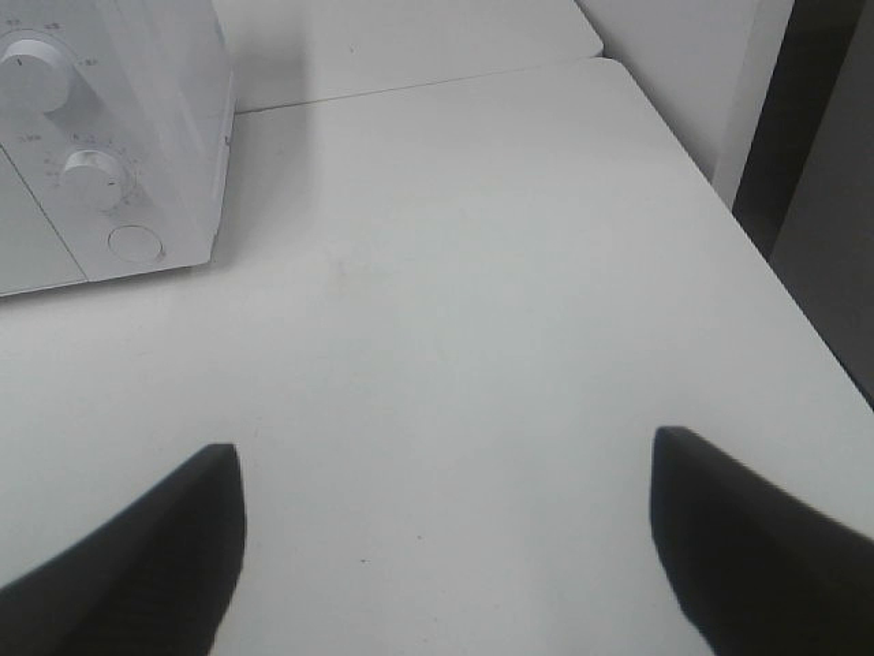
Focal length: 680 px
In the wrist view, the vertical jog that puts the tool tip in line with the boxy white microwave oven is 4.5 cm up.
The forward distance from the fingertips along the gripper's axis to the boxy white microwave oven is 33.9 cm.
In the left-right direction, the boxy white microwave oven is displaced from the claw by 18.7 cm left.
